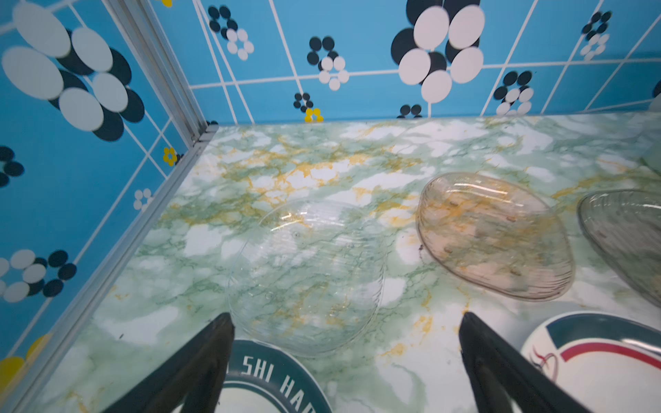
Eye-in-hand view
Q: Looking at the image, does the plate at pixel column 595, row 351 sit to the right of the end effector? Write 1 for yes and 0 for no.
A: 1
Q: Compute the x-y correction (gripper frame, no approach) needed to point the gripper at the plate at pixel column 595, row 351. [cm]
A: 19.9 cm right, 9.8 cm down.
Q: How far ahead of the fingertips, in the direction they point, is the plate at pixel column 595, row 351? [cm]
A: 4.7 cm forward.
